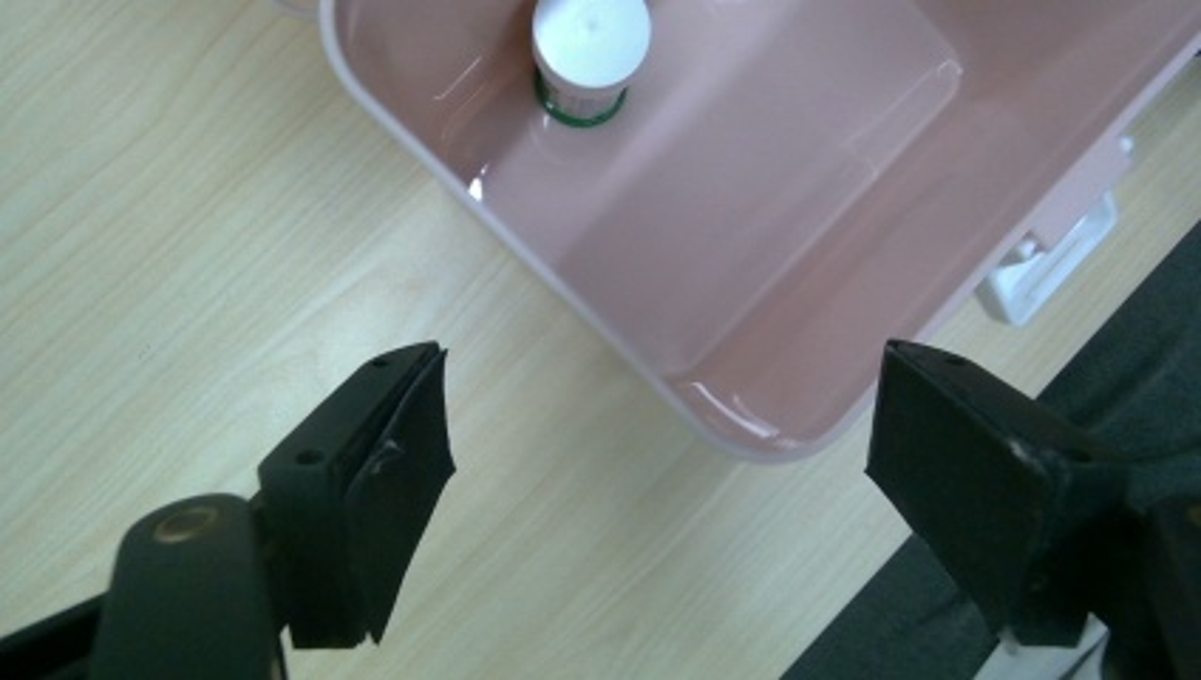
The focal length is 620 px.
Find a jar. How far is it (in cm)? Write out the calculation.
Position in the image: (590, 43)
Opposite edges: (536, 63), (641, 63)
Size in pixels = 641 − 536 = 105 px
True size ≈ 3.6 cm
Depth = focal length × true size / size in pixels = 620 × 3.6 / 105 = 21.3 cm
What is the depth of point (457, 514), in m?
0.265
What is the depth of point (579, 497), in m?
0.270
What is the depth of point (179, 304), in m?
0.249
